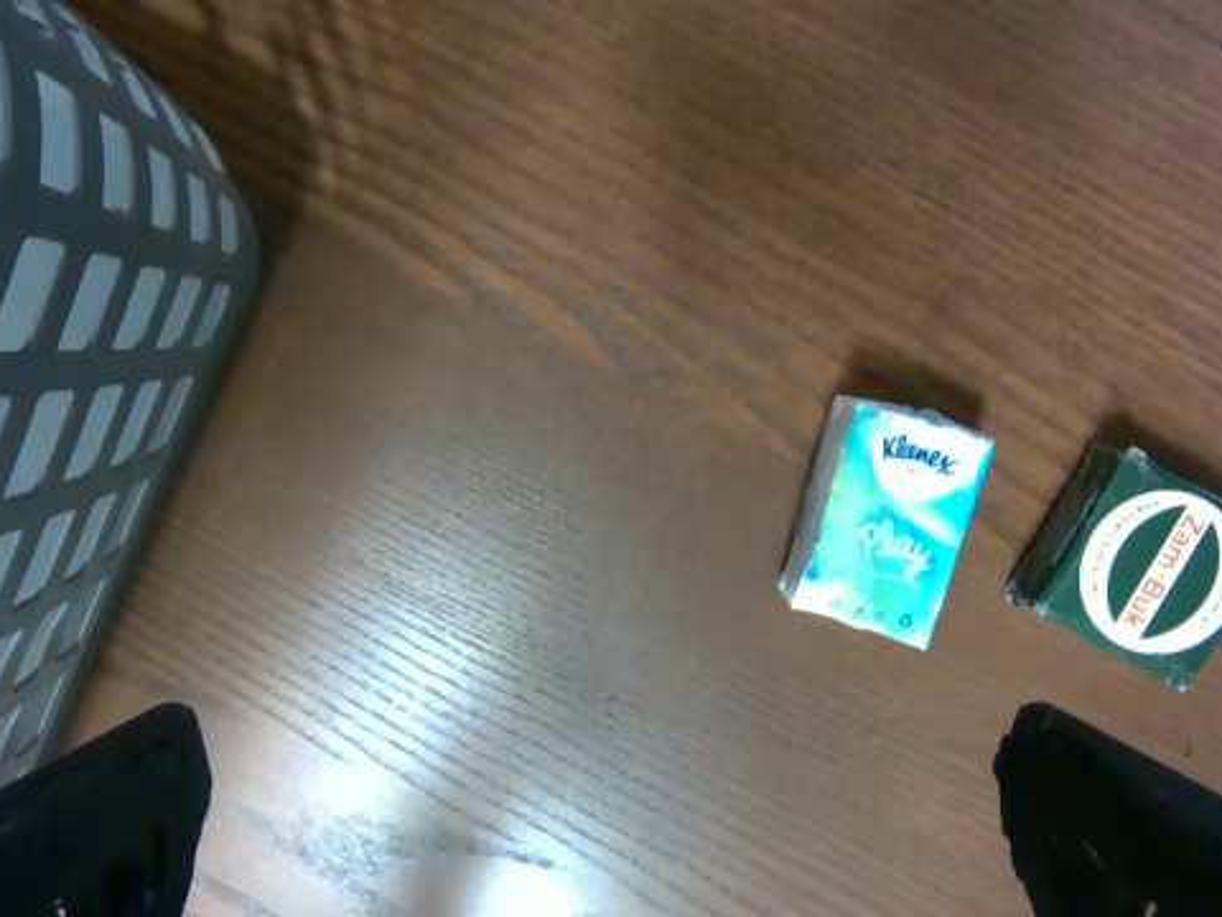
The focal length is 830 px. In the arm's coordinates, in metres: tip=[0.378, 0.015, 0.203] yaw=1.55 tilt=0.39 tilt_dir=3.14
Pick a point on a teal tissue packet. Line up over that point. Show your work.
Teal tissue packet: pixel (902, 462)
Going straight down, the gripper lands at: (597, 511)
Gap right in the picture: about 0.102 m
Gap up in the picture: about 0.021 m
Picture right, in the arm's axes = (cos(yaw), sin(yaw)) = (cos(1.55), sin(1.55)) = (0.021, 1.000)
Picture up, in the arm's axes = (-sin(yaw), cos(yaw)) = (-1.000, 0.021)
Move = gap right * picture right + gap up * picture up = 0.102 * (0.021, 1.000) + 0.021 * (-1.000, 0.021) = (-0.019, 0.102) m
Goal = tip + move = (0.378, 0.015) + (-0.019, 0.102) = (0.359, 0.117) m
Distance to move = sqrt((-0.019)^2 + 0.102^2) = 0.104 m
Lined up already (within 0.02 m)? 0.104 >= 0.02, so no
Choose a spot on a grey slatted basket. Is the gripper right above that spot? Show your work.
Grey slatted basket: pixel (19, 245)
Going straight down, the gripper lands at: (597, 511)
Gap right in the picture: about -0.107 m
Gap up in the picture: about 0.069 m
Picture right, in the arm's axes = (cos(yaw), sin(yaw)) = (cos(1.55), sin(1.55)) = (0.021, 1.000)
Picture up, in the arm's axes = (-sin(yaw), cos(yaw)) = (-1.000, 0.021)
Move = gap right * picture right + gap up * picture up = -0.107 * (0.021, 1.000) + 0.069 * (-1.000, 0.021) = (-0.071, -0.106) m
Goal = tip + move = (0.378, 0.015) + (-0.071, -0.106) = (0.307, -0.091) m
Distance to move = sqrt((-0.071)^2 + (-0.106)^2) = 0.128 m
Lined up (within 0.02 m)? 0.128 >= 0.02, so no
